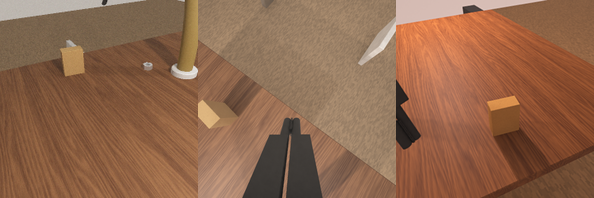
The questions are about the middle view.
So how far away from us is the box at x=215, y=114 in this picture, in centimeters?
Approximately 28 centimeters.
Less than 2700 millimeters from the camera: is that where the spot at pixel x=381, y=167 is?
Yes.
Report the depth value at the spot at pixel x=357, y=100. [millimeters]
Approximately 1251 millimeters.
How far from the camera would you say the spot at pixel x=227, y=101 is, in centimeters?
Approximately 38 centimeters.
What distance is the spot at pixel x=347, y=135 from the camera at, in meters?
Approximately 1.19 meters.
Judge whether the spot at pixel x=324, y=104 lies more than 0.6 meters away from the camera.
Yes.
